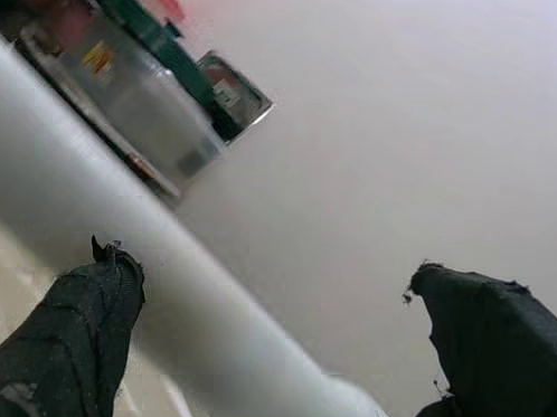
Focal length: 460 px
Is the spot at pixel (x=481, y=287) nearer to the camera than the spot at pixel (x=249, y=68), or the other way round? Answer: The nearer one is the spot at pixel (x=481, y=287).
Tell me how far it is between the spot at pixel (x=247, y=386) and the spot at pixel (x=266, y=120). Roughly is fine. Answer: Just about 0.87 m.
closer one? the spot at pixel (x=92, y=312) / the spot at pixel (x=336, y=168) Answer: That's the spot at pixel (x=92, y=312).
At what distance from the camera does the spot at pixel (x=266, y=120) appear? Roughly is fine. Answer: Its depth is about 0.95 m.
